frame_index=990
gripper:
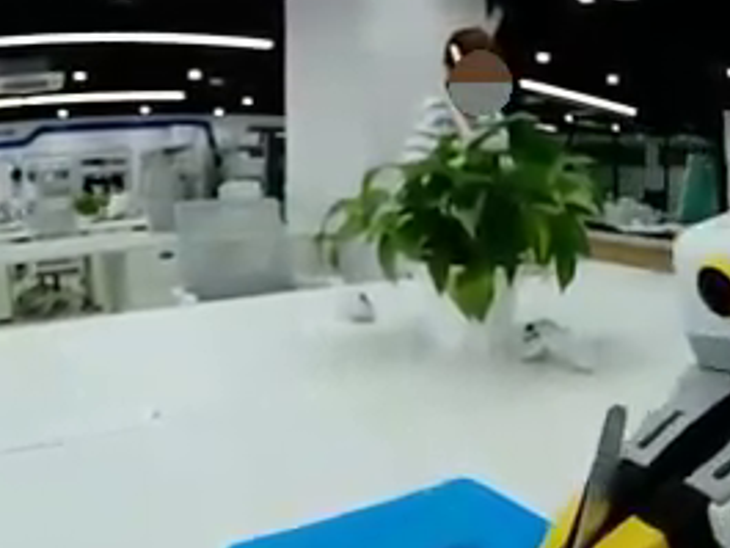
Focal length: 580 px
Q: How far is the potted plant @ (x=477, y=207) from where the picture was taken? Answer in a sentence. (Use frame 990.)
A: Looking through the camera, the potted plant @ (x=477, y=207) is about 70.2 centimetres away.
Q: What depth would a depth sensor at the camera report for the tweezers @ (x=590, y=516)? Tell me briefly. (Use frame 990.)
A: Measured from the camera, the tweezers @ (x=590, y=516) are 18.3 centimetres away.
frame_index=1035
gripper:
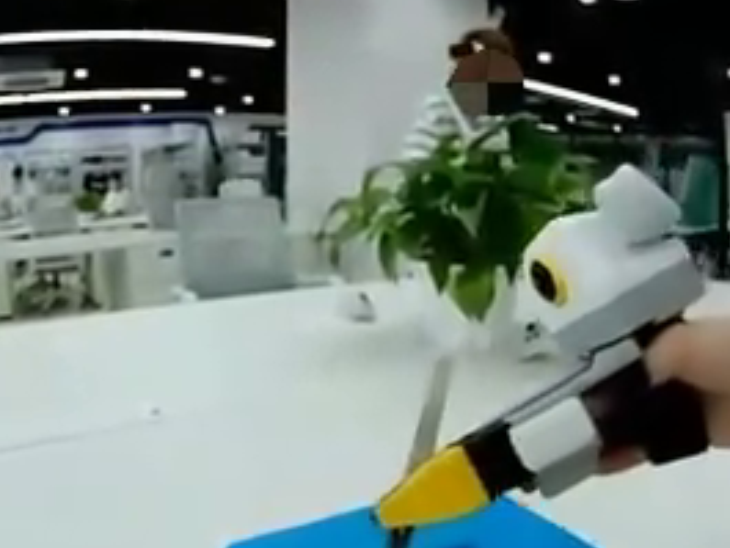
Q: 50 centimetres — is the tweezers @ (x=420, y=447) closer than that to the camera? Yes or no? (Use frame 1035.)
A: Yes.
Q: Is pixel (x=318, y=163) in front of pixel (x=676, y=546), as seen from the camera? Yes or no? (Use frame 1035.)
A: No.
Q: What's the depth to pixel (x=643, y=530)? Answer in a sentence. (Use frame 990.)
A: Seen from the camera, pixel (x=643, y=530) lies at a depth of 16.7 centimetres.
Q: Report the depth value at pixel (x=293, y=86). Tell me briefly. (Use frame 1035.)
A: Pixel (x=293, y=86) is at a depth of 382.3 centimetres.
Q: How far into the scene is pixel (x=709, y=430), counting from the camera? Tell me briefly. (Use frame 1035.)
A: The scene depth at pixel (x=709, y=430) is 23.6 centimetres.
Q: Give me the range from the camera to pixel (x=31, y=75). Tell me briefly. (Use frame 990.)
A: The z-distance from the camera to pixel (x=31, y=75) is 457.1 centimetres.
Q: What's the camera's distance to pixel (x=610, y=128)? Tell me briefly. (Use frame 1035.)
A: Looking through the camera, pixel (x=610, y=128) is about 486.5 centimetres away.
